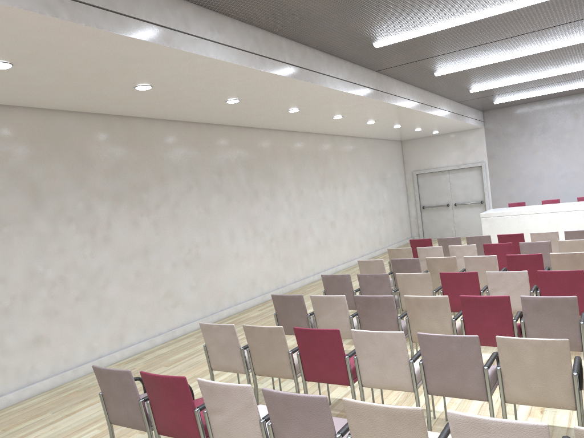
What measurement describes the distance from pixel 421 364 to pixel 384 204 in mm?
12278

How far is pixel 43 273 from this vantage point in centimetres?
633

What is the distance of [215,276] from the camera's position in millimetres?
9021

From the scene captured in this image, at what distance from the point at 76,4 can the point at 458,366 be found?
392 centimetres

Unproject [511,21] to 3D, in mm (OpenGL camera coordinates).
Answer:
(2960, 2659, -6810)

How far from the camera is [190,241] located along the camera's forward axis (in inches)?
337

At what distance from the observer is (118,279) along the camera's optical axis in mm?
7273

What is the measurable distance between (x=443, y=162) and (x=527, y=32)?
377 inches

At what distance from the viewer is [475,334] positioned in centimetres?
483

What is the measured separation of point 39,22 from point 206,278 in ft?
18.6

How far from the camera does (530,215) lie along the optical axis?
1219 centimetres

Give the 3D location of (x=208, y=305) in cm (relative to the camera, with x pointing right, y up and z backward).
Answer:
(-145, -150, -880)

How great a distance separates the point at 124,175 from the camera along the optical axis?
750cm

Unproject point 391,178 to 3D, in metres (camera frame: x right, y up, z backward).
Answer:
(3.25, 1.35, -16.52)

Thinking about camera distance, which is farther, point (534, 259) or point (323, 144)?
point (323, 144)

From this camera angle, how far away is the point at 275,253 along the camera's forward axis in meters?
10.6

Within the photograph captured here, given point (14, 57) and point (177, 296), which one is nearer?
point (14, 57)

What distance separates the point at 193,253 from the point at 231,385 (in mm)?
5606

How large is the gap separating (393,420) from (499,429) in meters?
0.52

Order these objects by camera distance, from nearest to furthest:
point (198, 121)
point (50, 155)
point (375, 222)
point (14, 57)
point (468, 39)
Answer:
point (14, 57) → point (50, 155) → point (468, 39) → point (198, 121) → point (375, 222)

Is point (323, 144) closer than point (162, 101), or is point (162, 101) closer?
point (162, 101)

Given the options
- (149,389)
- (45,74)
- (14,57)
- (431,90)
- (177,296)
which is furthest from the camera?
(431,90)

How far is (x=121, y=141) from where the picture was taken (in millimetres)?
7509
